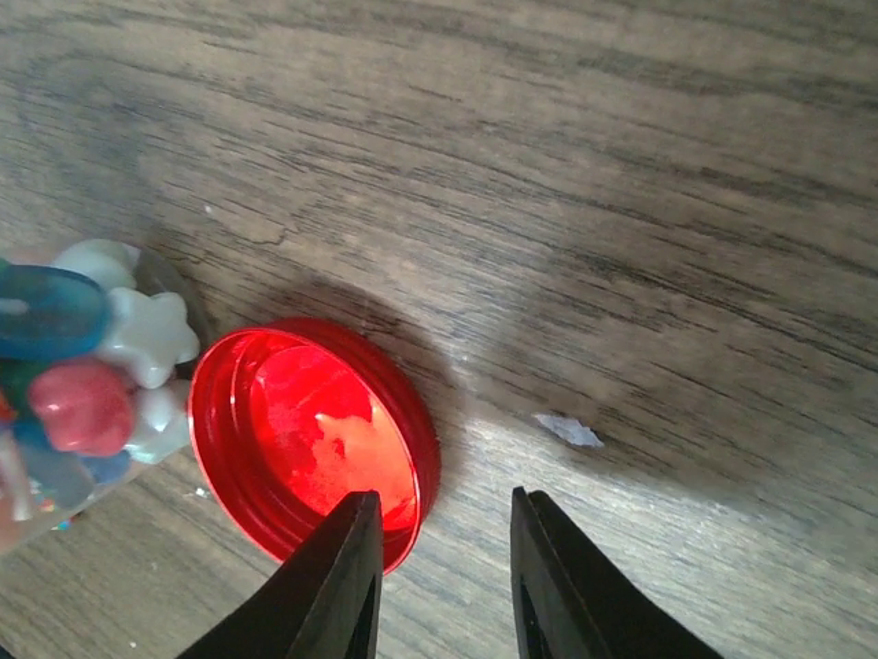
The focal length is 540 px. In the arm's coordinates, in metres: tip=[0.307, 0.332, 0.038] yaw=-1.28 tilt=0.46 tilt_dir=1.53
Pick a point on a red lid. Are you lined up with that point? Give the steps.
Red lid: pixel (306, 418)
Spot straight below the gripper: (488, 464)
Gap right in the picture ≈ -0.045 m
Gap up in the picture ≈ 0.003 m
Picture right, in the arm's axes = (cos(yaw), sin(yaw)) = (cos(-1.28), sin(-1.28)) = (0.287, -0.958)
Picture up, in the arm's axes = (-sin(yaw), cos(yaw)) = (0.958, 0.287)
Move = gap right * picture right + gap up * picture up = -0.045 * (0.287, -0.958) + 0.003 * (0.958, 0.287) = (-0.010, 0.044) m
Target = tip + move = (0.307, 0.332) + (-0.010, 0.044) = (0.297, 0.376) m
Distance to move = sqrt((-0.010)^2 + 0.044^2) = 0.045 m
Lined up (within 0.02 m)? 0.045 >= 0.02, so no
